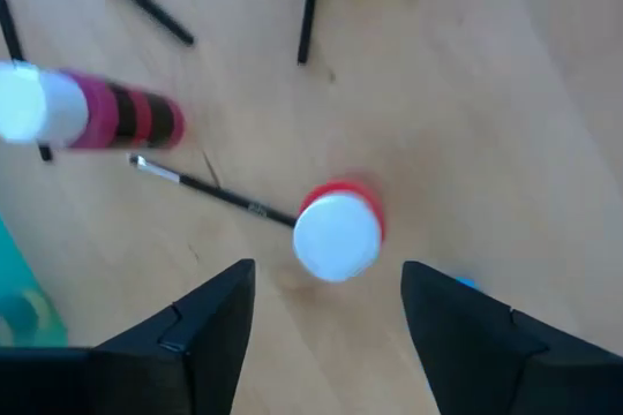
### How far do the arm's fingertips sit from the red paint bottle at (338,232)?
About 1.4 centimeters.

